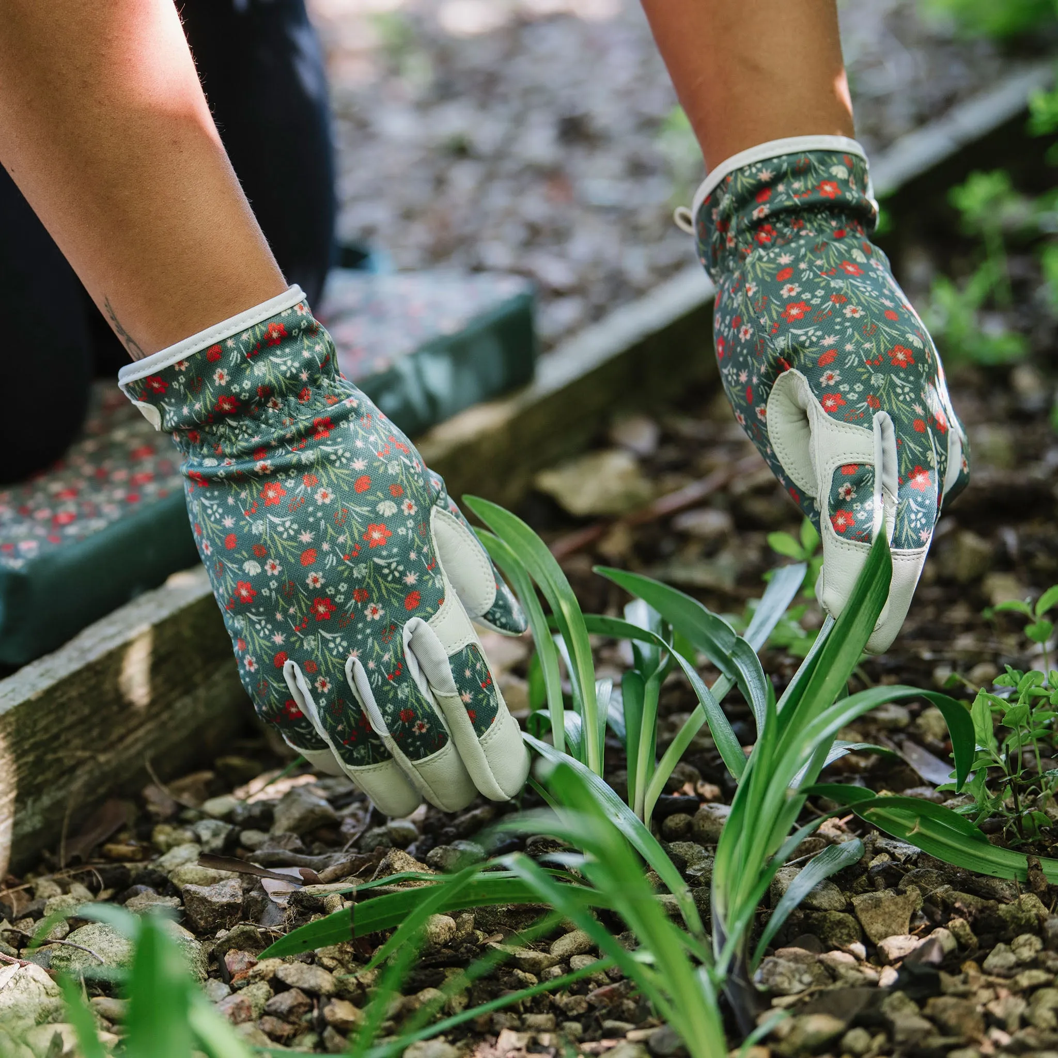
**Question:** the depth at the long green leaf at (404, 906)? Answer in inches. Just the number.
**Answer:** 24

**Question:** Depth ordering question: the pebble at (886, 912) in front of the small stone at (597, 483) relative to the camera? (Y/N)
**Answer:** Y

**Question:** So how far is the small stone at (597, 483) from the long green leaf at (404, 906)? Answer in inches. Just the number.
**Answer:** 18

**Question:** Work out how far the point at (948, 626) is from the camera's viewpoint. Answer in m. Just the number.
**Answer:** 0.85

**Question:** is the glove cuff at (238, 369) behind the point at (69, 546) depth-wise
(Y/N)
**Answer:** N

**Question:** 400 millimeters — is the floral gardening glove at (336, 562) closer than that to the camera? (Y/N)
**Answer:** N

